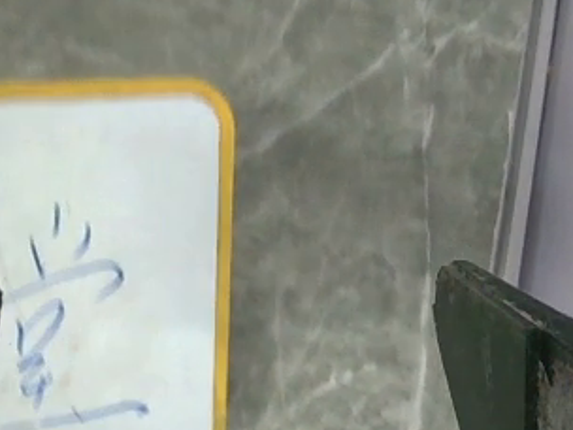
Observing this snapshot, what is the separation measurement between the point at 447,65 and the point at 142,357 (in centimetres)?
28.8

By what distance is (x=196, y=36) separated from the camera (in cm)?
44.3

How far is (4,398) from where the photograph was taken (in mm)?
312

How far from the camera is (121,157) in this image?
0.956 feet

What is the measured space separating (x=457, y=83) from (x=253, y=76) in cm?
13.9

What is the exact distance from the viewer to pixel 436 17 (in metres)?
0.498

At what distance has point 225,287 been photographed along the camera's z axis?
0.328 meters

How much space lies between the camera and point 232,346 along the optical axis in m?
0.412

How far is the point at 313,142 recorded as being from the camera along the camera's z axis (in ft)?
1.484

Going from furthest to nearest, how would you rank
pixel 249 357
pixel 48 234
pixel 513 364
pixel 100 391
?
pixel 249 357, pixel 100 391, pixel 48 234, pixel 513 364

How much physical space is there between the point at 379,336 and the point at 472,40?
21.1 centimetres

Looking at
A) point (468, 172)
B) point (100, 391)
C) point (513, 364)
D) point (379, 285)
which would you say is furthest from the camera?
point (468, 172)

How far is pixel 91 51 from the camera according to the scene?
16.61 inches

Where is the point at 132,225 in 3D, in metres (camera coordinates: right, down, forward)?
(-0.063, 0.004, 0.303)

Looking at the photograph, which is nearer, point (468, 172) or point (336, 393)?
point (336, 393)

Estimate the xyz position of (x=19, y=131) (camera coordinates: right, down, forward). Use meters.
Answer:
(-0.101, -0.032, 0.275)

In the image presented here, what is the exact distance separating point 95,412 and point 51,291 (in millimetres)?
63

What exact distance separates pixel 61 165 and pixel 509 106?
0.326 metres

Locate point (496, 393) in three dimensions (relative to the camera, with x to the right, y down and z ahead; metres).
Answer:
(0.032, 0.027, 0.116)

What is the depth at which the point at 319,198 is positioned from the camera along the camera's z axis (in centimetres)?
44.6

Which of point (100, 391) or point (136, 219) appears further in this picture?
point (100, 391)

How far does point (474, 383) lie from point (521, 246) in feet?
1.279

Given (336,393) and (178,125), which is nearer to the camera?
(178,125)
